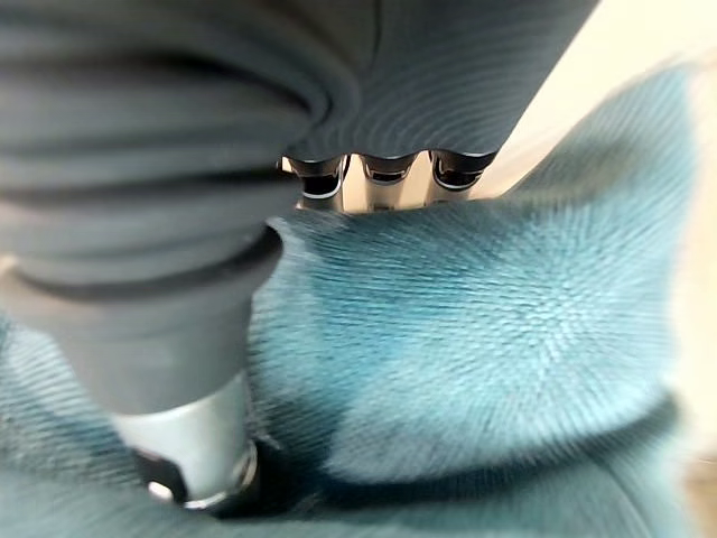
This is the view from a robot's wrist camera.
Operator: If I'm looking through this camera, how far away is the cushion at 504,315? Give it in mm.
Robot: It's about 102 millimeters away.
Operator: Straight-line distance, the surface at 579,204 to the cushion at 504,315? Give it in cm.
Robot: ~4.0 centimeters
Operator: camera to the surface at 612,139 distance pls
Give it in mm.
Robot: Close to 107 millimeters.
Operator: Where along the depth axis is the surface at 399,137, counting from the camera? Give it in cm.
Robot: That's 8.3 centimeters.
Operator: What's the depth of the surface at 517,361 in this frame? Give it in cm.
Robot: I'd estimate 10.2 centimeters.
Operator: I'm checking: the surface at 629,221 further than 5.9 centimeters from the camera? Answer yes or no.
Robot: yes
